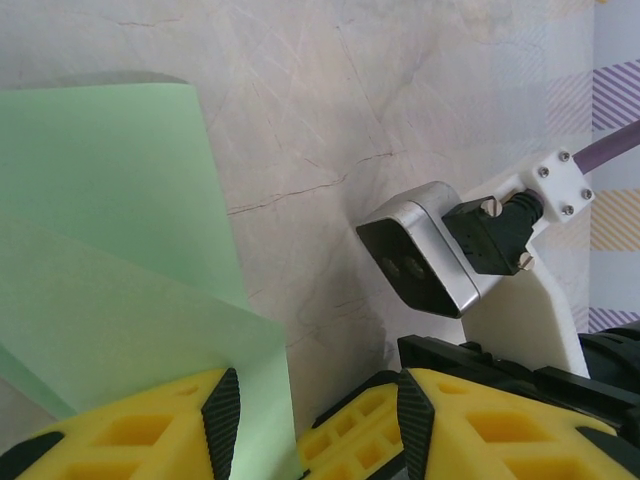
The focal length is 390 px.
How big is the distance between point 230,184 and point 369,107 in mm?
80

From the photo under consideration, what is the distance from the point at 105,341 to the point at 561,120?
1.518ft

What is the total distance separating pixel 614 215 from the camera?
55.3cm

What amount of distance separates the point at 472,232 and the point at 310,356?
0.239 feet

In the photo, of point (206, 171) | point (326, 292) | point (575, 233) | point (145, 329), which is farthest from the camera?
point (575, 233)

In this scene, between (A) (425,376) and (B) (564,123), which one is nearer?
(A) (425,376)

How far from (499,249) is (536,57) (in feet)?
1.001

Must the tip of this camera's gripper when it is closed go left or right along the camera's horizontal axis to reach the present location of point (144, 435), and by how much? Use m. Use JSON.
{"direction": "left", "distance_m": 0.032}

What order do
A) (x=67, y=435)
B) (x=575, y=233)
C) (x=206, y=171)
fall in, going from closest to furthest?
(x=67, y=435) → (x=206, y=171) → (x=575, y=233)

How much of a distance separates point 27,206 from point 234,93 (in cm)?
6.5

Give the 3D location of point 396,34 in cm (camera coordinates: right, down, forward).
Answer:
(3.8, -9.6, 18.2)

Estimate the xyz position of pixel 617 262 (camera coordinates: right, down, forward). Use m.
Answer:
(0.432, 0.030, 0.553)

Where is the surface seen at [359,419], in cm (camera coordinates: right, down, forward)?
(1.6, 6.2, 13.7)

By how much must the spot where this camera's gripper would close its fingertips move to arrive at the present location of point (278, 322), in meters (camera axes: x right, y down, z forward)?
(-0.013, -0.007, 0.043)

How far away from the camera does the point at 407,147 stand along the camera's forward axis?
0.191m

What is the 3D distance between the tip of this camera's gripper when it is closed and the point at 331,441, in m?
0.055

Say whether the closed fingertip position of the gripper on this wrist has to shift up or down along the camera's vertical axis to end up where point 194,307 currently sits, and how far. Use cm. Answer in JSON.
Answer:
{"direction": "up", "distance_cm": 2.0}

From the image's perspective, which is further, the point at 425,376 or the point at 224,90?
the point at 224,90

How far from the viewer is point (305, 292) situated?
145 mm

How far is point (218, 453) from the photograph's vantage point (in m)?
0.077

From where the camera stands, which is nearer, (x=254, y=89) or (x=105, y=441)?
(x=105, y=441)

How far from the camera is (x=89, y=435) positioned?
0.205 ft

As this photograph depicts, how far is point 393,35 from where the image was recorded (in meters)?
0.180

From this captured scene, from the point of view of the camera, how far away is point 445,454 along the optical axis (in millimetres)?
63

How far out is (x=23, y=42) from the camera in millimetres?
82

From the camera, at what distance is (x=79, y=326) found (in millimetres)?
79
